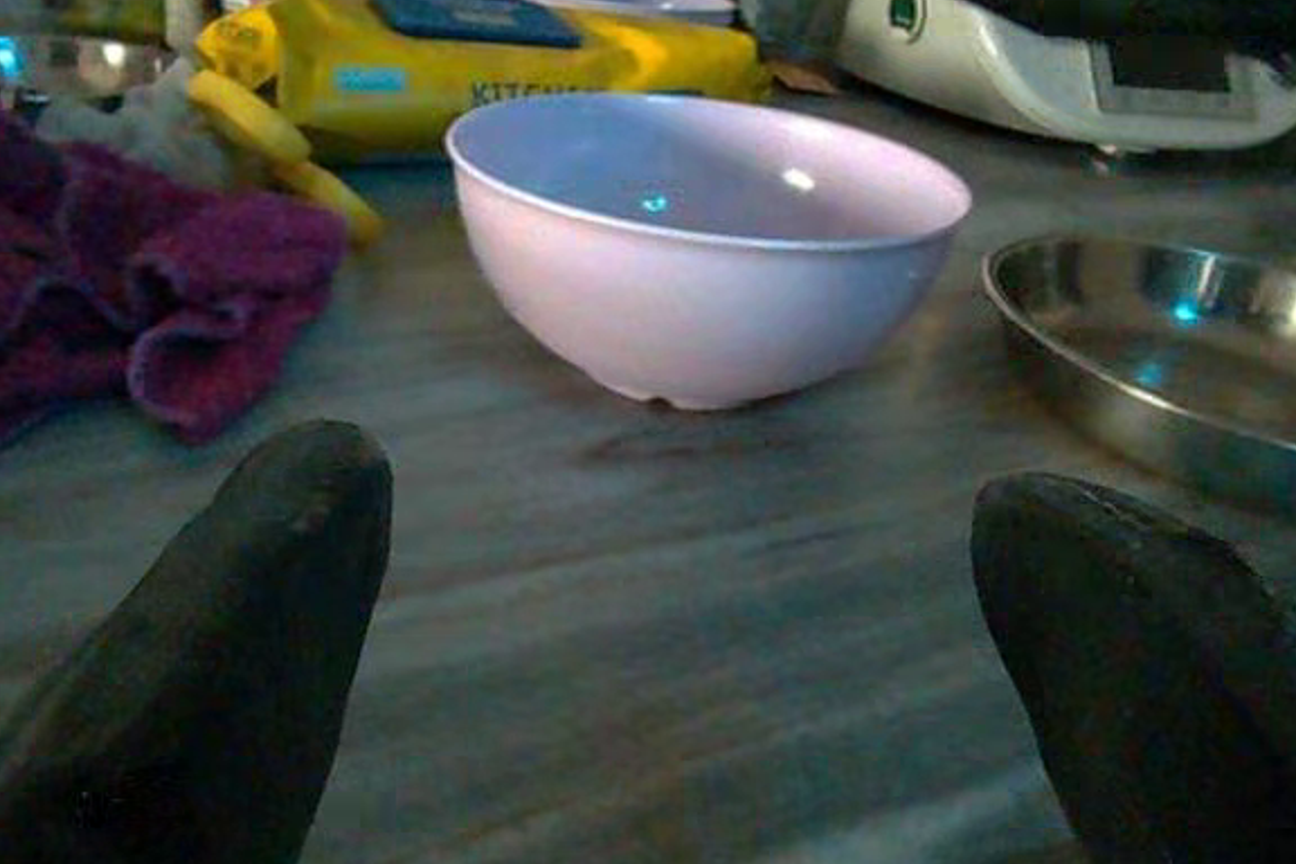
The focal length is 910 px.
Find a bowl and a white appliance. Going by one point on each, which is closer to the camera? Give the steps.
Bowl: at (709, 253), depth ≈ 18.7 cm
White appliance: at (1168, 93), depth ≈ 55.4 cm
Comparison: 18.7 < 55.4
Closer: bowl
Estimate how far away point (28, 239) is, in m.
0.22
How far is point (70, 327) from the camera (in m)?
0.22
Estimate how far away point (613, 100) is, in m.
0.29
